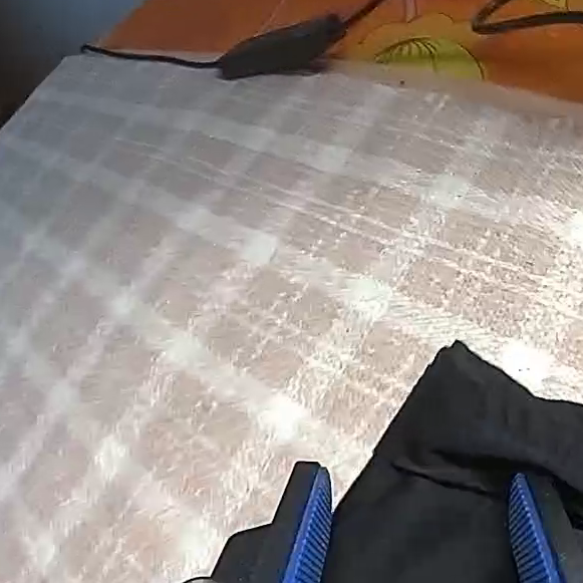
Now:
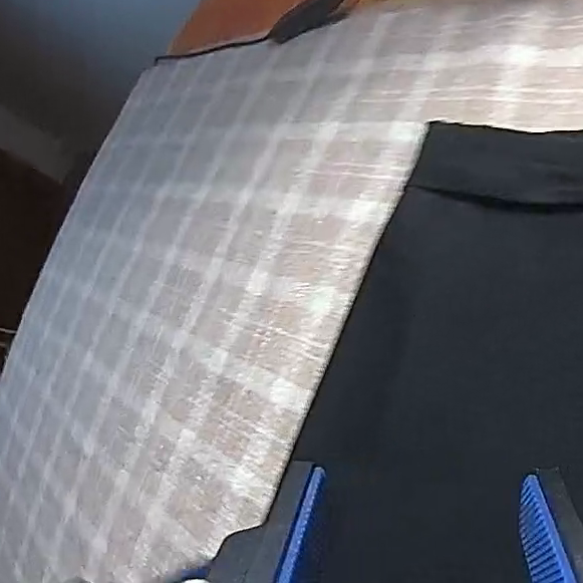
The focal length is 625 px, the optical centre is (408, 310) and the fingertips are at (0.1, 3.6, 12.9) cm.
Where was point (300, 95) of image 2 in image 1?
[232, 171]
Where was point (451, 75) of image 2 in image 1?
[469, 227]
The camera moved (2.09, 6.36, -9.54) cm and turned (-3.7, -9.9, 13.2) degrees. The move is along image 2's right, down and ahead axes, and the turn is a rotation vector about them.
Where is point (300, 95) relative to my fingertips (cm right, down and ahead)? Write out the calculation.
Same point in image 1: (232, 171)
Lens distortion: too large to triangulate
Estimated depth ≈ 33.1 cm
Right of the camera ≈ -6.1 cm
Down from the camera ≈ -12.0 cm
Offset = (right, down, depth) - fingertips = (-6.1, -12.0, 33.1) - (0.1, 3.6, 12.9) = (-6.2, -15.6, 20.2) cm
Between the fingers? no
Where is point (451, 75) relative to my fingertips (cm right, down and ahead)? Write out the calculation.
Same point in image 1: (469, 227)
Lens distortion: large, but it mostly cancels out here
Without the rotation = (469, 227) rotated by (3.7, 9.9, -13.2) degrees = (555, 158)
Parallax in x = 555 - 451 = 104 px
Pixels from centre = 555 - 408 = 147 px
Depth = (focal length × move right - pixels from centre × move ahead) / parallax = (625 × 2.09 - 147 × (-9.54)) / 104 = (1306.25 - (-1402.38)) / 104 = 2708.63 / 104 = 26.0 cm
Right of the camera ≈ 1.9 cm
Down from the camera ≈ -10.4 cm
Offset = (right, down, depth) - fingertips = (1.9, -10.4, 26.0) - (0.1, 3.6, 12.9) = (1.8, -14.0, 13.1) cm
Between the fingers? no
